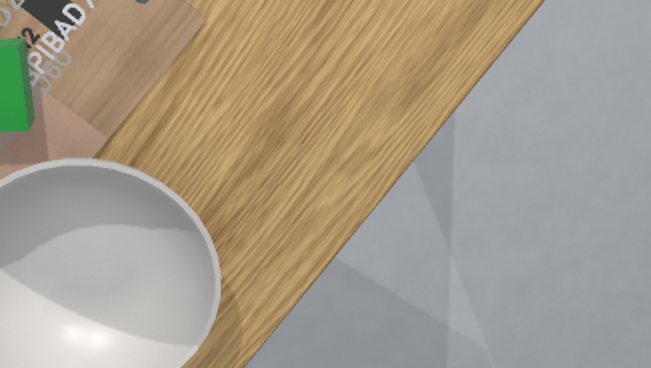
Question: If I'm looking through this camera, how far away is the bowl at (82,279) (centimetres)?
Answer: Somewhere near 38.5 cm.

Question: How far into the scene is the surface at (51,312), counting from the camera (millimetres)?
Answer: Depth: 385 mm.

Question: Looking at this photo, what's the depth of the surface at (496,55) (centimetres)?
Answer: It's 39.6 cm away.

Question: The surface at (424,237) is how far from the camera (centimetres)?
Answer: Looks like 126.9 cm.

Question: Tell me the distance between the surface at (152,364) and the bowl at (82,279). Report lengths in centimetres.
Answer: Close to 6.1 cm.

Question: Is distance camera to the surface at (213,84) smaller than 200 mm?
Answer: No

